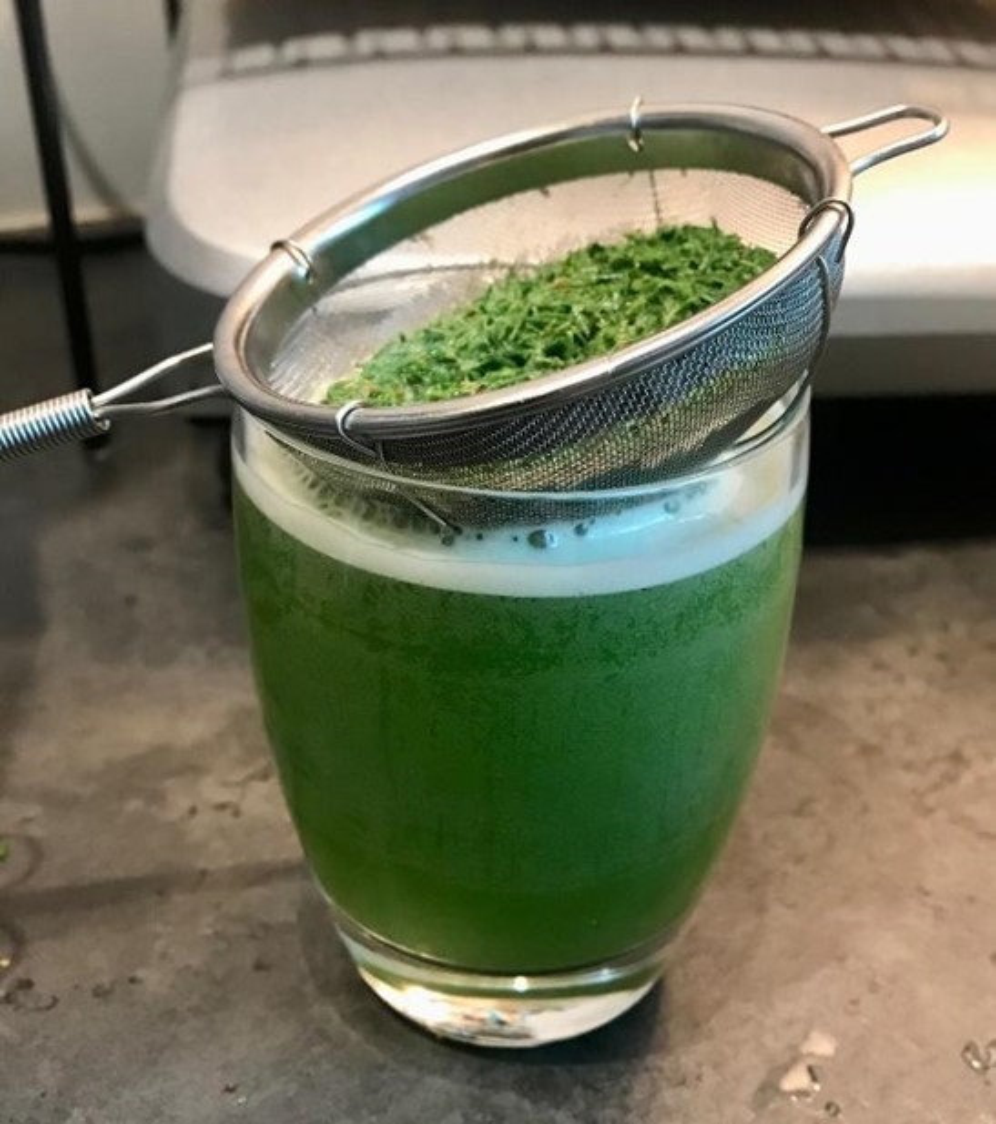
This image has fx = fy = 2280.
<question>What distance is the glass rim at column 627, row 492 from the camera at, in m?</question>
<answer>0.301 metres</answer>
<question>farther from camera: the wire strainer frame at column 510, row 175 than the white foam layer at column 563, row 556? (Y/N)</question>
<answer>Y</answer>
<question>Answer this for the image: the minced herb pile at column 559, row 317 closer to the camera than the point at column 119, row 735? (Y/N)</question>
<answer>Y</answer>
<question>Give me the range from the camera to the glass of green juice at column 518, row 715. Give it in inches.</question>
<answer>12.4 inches</answer>
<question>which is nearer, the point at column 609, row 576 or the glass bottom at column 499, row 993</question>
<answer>the point at column 609, row 576</answer>
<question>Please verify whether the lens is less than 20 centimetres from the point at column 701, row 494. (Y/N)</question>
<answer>N</answer>
